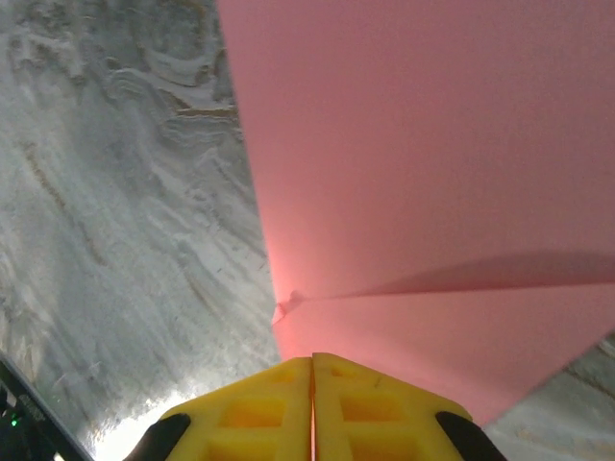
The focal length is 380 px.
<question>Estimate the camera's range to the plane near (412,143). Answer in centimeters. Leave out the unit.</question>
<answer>10.0</answer>
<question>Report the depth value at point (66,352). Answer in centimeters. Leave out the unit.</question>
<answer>27.4</answer>
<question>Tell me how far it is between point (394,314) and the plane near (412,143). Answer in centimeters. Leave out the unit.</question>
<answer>4.9</answer>
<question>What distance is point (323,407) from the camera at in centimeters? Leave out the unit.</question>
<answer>6.6</answer>
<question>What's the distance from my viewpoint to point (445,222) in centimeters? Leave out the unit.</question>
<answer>9.8</answer>
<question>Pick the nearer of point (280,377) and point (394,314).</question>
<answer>point (280,377)</answer>
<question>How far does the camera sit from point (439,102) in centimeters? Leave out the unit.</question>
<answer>9.4</answer>
